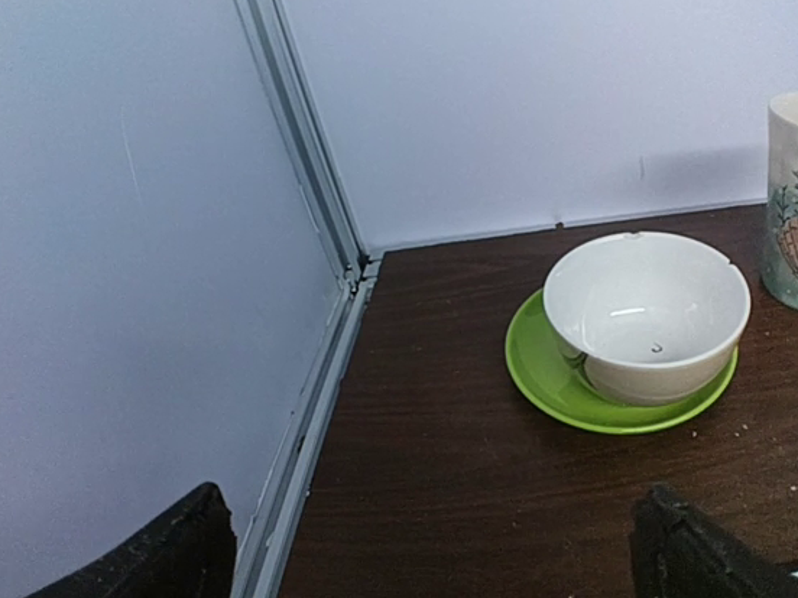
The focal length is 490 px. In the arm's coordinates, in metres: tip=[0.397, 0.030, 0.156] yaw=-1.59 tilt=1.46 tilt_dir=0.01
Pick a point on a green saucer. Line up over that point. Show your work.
Green saucer: at (541, 374)
Going straight down, the gripper lands: below the picture
Offset right in the picture ≈ 0.041 m
Offset up in the picture ≈ 0.164 m
Picture right, in the arm's axes = (cos(yaw), sin(yaw)) = (cos(-1.59), sin(-1.59)) = (-0.019, -1.000)
Picture up, in the arm's axes = (-sin(yaw), cos(yaw)) = (1.000, -0.019)
Move = offset right × picture right + offset up × picture up = 0.041 × (-0.019, -1.000) + 0.164 × (1.000, -0.019) = (0.163, -0.044) m
Goal = tip + move = (0.397, 0.030) + (0.163, -0.044) = (0.560, -0.014) m
Length of the move = √(0.163² + (-0.044)²) = 0.169 m
Already lined up (within 0.02 m)? 0.169 ≥ 0.02, so no
